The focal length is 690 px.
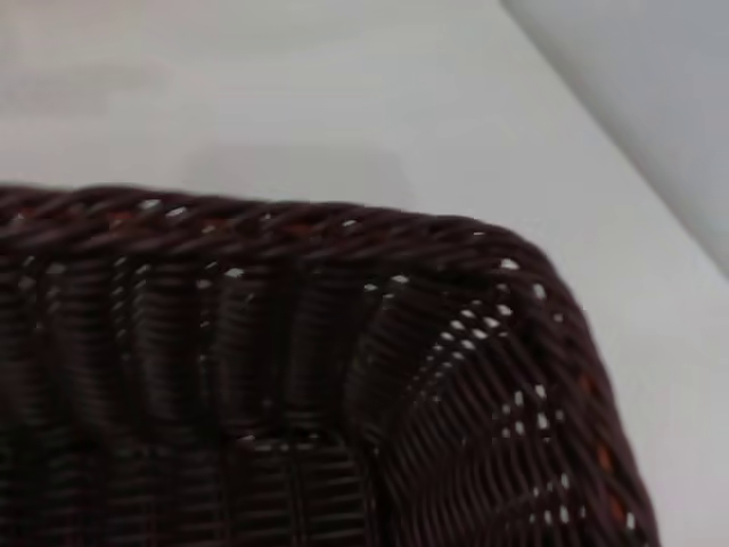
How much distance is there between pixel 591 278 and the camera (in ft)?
1.023

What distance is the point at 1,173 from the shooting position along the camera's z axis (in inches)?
10.45

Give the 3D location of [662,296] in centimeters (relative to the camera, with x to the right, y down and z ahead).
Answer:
(13.2, 1.0, 31.7)

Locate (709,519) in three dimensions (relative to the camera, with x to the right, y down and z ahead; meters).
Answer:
(0.129, 0.094, 0.267)

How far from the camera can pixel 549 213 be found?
1.062 ft

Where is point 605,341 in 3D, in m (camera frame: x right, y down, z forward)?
(0.100, 0.028, 0.298)

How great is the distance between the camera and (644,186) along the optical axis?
0.348m

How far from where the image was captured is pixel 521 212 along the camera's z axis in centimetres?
32.0

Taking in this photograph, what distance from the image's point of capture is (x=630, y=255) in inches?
12.75

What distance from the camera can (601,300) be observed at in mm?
307

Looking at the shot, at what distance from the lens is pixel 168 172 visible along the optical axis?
284mm

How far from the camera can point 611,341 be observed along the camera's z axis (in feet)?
0.978

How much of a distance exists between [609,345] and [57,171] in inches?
9.32
